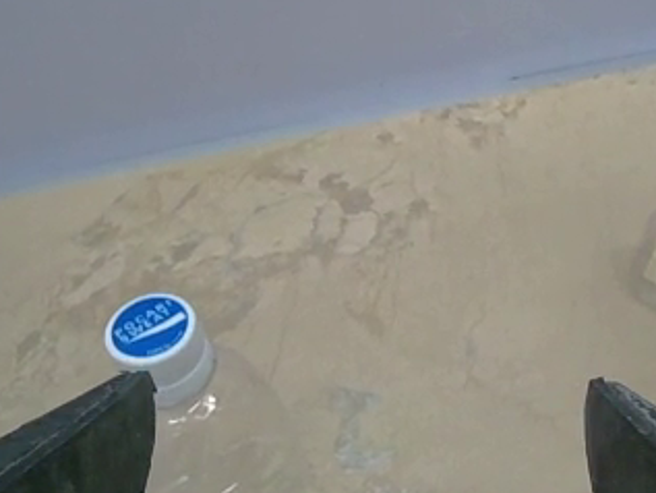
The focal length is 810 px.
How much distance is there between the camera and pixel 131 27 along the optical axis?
59.1 cm

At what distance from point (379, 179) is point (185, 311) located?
0.36m

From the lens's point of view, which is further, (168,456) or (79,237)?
(79,237)

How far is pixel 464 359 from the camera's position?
49.4cm

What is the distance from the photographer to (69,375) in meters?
0.51

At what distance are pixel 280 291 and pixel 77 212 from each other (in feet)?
0.56

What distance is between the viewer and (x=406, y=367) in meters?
0.49

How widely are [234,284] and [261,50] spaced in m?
0.19

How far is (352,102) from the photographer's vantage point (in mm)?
667

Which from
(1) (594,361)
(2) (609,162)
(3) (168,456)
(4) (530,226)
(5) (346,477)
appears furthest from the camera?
(2) (609,162)

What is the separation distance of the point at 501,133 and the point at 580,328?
19.5cm

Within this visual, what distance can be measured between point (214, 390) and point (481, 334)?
0.26 m

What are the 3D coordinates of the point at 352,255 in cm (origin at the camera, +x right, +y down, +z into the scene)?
(1.8, 0.7, 55.8)

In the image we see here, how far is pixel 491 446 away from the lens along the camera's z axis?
1.484ft

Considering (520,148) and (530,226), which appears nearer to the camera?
(530,226)

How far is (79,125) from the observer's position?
0.63 m

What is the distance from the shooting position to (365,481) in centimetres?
44.5

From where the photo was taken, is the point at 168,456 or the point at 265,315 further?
the point at 265,315

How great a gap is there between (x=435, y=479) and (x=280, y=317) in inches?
5.84

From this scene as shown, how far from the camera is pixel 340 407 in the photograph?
1.569 ft

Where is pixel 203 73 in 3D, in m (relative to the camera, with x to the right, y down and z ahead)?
(-0.093, -0.131, 0.631)

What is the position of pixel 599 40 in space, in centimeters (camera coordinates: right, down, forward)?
(24.0, -18.3, 69.8)

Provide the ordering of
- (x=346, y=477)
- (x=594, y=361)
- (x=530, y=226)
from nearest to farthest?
(x=346, y=477) → (x=594, y=361) → (x=530, y=226)
